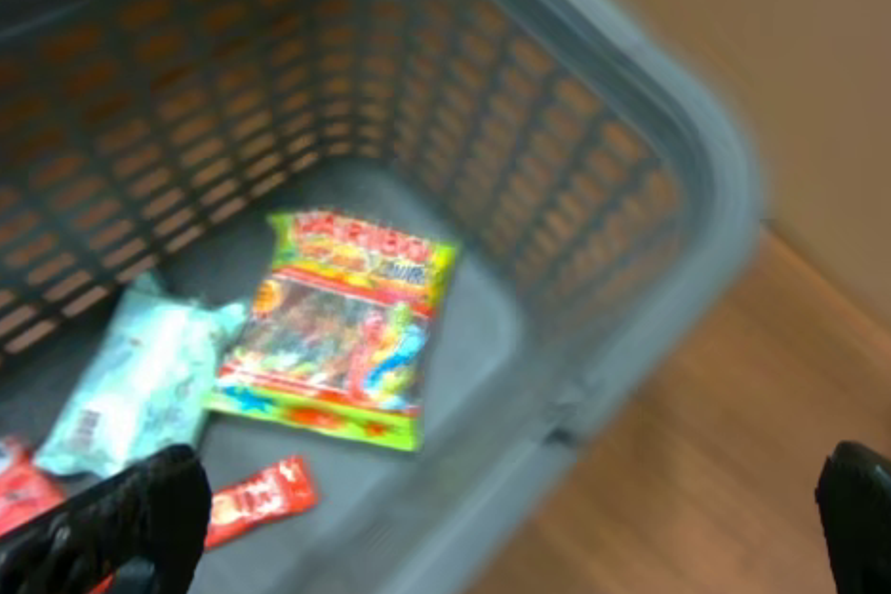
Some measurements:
the pale mint packet at column 132, row 412 horizontal side vs hand ... Left
wrist-cam TCP alignment to the red packet at column 277, row 494 ... Left 15.6cm / down 24.0cm
the red packet at column 277, row 494 depth along approach from the gripper tips ... 21.9cm
the pale mint packet at column 132, row 412 depth ... 37.9cm
